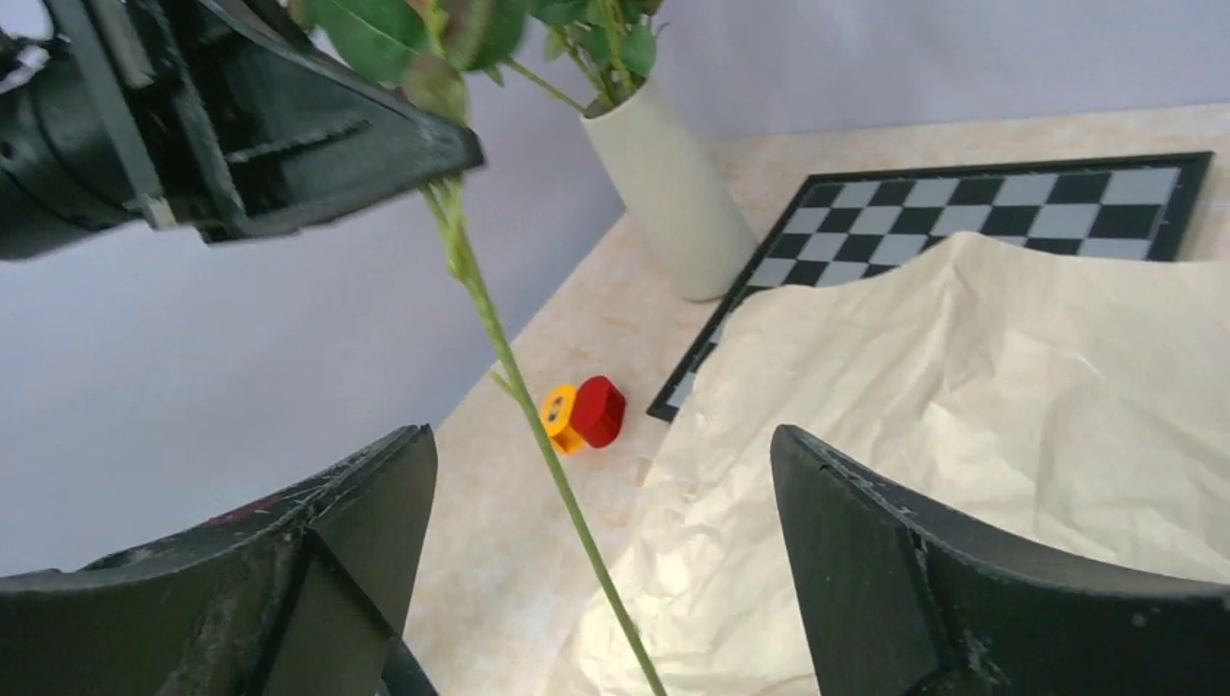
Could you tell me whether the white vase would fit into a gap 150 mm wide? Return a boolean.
True

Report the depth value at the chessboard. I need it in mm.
441 mm.

